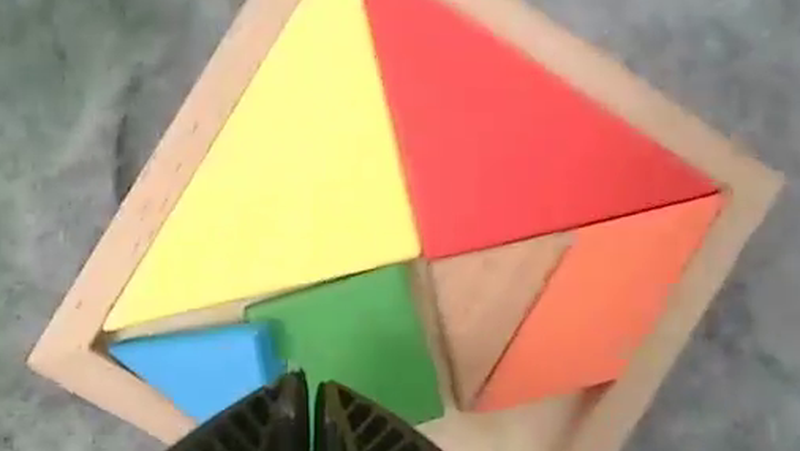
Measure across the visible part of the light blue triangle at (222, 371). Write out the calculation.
True size ≈ 2.9 cm
Opposite edges: (147, 382), (280, 363)
Size in the image = √((280 - 147)² + (382 - 363)²) = 134 px
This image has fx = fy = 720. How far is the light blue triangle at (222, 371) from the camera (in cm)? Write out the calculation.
Distance from the camera = focal length × true size / size in the image = 720 × 2.9 / 134 = 15.6 cm
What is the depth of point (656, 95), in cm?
16.0
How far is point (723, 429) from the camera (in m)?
0.177
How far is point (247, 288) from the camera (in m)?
0.155
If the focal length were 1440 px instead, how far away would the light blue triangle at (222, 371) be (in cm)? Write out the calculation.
Distance from the camera = focal length × true size / size in the image = 1440 × 2.9 / 134 = 31.2 cm
